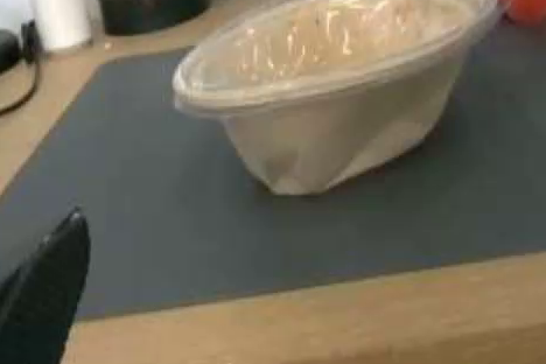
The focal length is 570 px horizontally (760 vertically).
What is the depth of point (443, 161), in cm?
34.6
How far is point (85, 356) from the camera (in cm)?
26.4
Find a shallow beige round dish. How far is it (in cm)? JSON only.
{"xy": [326, 82], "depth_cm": 27.8}
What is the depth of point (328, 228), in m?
0.310
